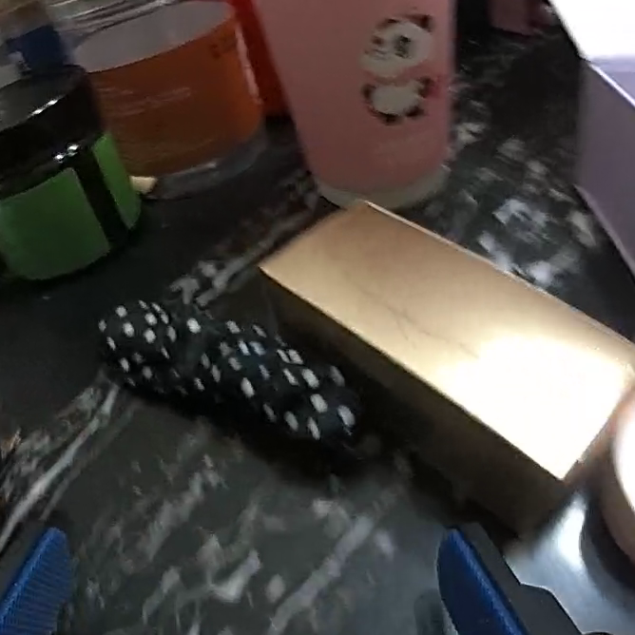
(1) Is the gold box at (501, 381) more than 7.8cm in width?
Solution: no
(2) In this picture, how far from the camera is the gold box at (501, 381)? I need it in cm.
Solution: approx. 12.3cm
